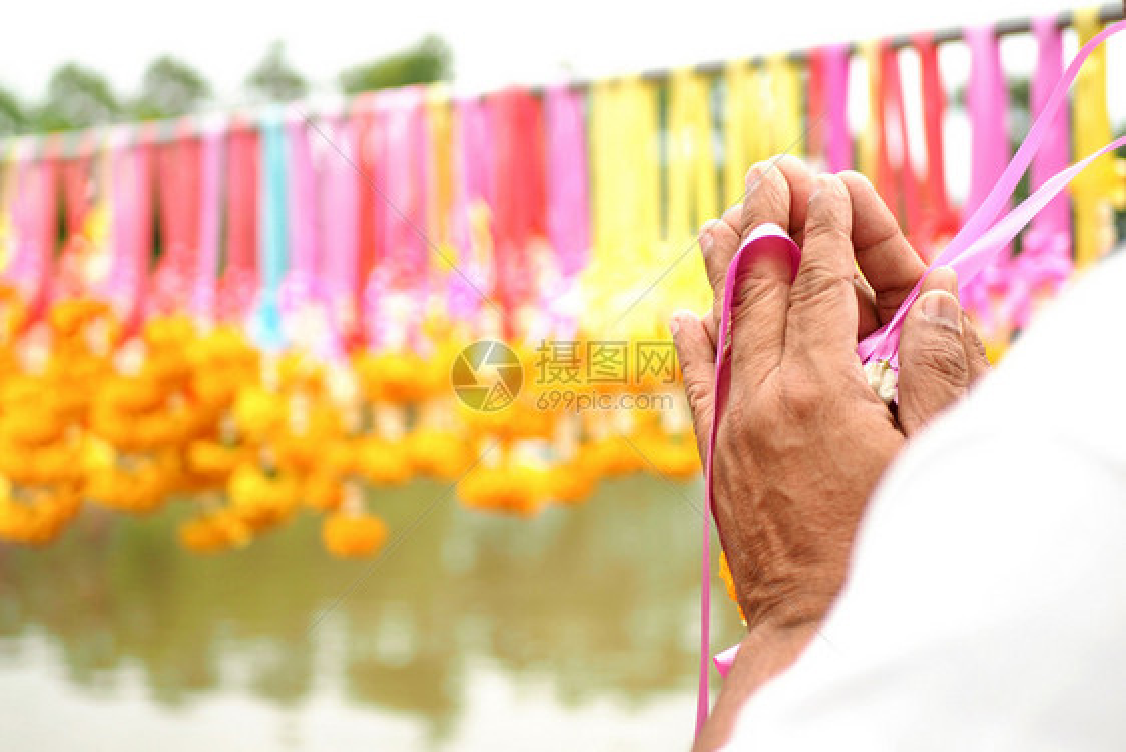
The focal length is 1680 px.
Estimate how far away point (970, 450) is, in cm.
44.3
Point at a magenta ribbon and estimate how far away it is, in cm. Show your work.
Pixel: (724, 392)
Edges: (696, 732), (756, 227)
Apparent size = √((756 - 696)² + (732 - 227)²) = 509 px
Actual size ≈ 19.5 cm
Depth = focal length × actual size / apparent size = 1680 × 19.5 / 509 = 64.4 cm
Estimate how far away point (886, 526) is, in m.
0.454
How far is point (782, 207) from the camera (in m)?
0.657
